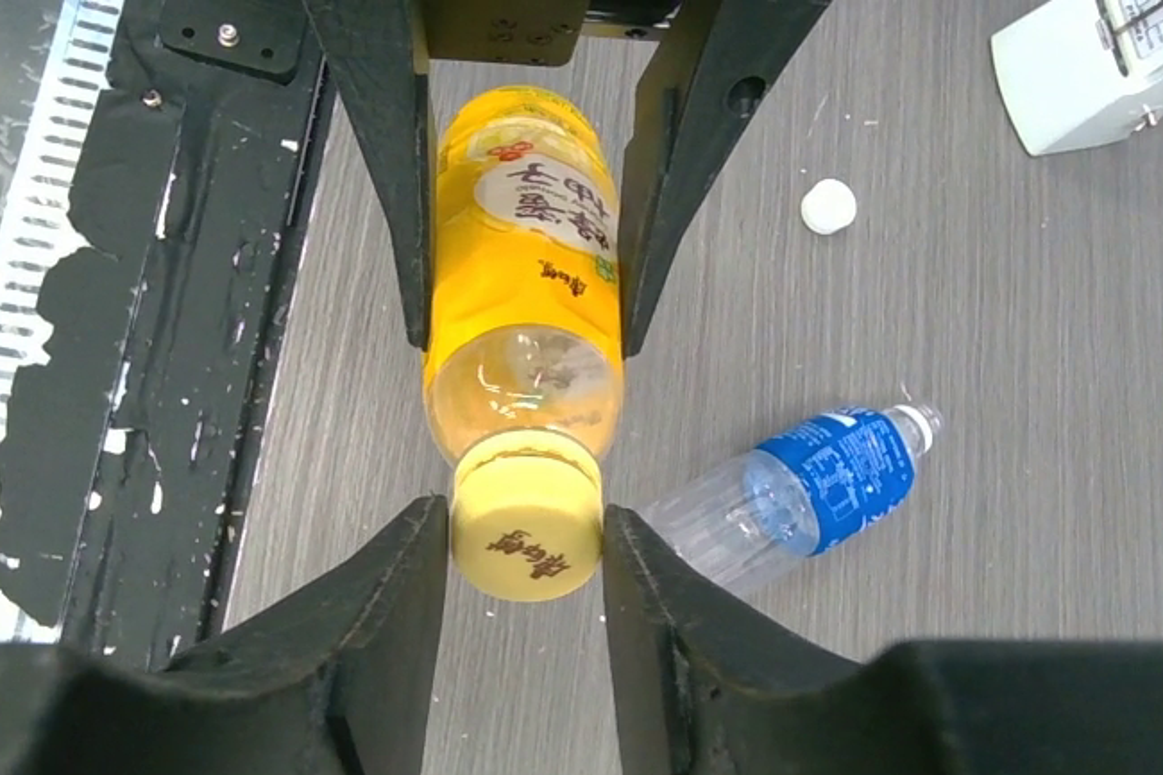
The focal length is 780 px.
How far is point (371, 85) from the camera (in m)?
0.16
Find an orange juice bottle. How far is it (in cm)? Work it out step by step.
Location: (523, 349)
Edge pixels: (428, 343), (619, 343)
Apparent span = 619 - 428 = 191 px
Physical span ≈ 4.5 cm
Depth = focal length · physical span / apparent span = 780 · 4.5 / 191 = 18.4 cm
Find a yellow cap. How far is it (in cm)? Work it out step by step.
Location: (528, 510)
Edge pixels: (526, 430), (526, 600)
Apparent span = 600 - 430 = 170 px
Physical span ≈ 3.4 cm
Depth = focal length · physical span / apparent span = 780 · 3.4 / 170 = 15.6 cm
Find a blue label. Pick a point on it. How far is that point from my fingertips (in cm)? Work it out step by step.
Where the fingertips would meet: pixel (519, 519), depth ≈ 14.9 cm
Blue label: pixel (845, 455), depth ≈ 39.8 cm
Ahead = object depth - fingertip depth = 39.8 - 14.9 = 24.9 cm
Right of the fingertips ≈ 16.3 cm
Down from the fingertips ≈ -0.5 cm
Straight-line distance = √(ahead² + right² + down²) = √(24.9² + 16.3² + (-0.5)²) = 29.8 cm
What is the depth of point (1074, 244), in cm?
53.7
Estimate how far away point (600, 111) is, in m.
0.46
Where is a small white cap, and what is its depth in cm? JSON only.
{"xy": [829, 206], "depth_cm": 47.9}
